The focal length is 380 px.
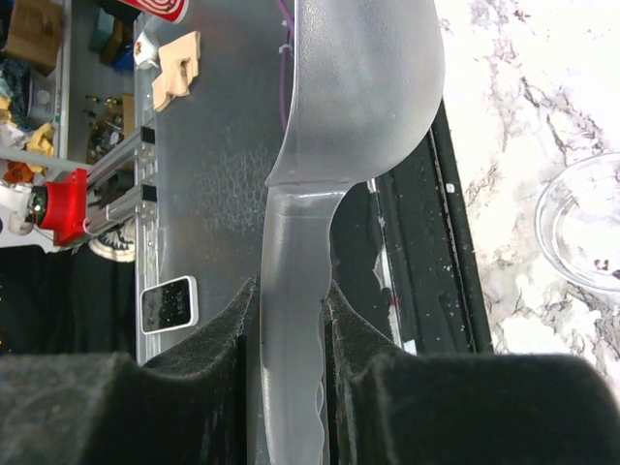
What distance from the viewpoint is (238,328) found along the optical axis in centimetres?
9.2

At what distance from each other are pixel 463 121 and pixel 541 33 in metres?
0.09

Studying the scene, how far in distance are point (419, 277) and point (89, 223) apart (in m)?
0.78

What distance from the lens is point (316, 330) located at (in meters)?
0.16

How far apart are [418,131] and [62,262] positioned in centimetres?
105.8

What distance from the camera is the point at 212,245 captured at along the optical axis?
567 mm

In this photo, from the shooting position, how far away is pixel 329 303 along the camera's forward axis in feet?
0.36

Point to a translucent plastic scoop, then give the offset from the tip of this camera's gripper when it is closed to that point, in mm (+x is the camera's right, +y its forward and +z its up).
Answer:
[363, 87], offset (24, -12, 73)

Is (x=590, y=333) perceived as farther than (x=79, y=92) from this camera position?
No

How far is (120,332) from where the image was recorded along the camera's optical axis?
0.92 meters

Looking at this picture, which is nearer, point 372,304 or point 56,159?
point 372,304

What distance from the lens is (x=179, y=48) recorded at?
667 mm

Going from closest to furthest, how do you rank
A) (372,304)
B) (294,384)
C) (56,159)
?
1. (294,384)
2. (372,304)
3. (56,159)

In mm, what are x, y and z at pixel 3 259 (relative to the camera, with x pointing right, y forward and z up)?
(-713, 863, -55)

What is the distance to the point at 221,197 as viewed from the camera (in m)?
0.56

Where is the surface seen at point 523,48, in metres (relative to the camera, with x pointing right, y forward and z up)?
(0.175, 0.312, 0.155)

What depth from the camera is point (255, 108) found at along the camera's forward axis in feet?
1.75

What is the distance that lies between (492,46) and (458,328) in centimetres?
24.7
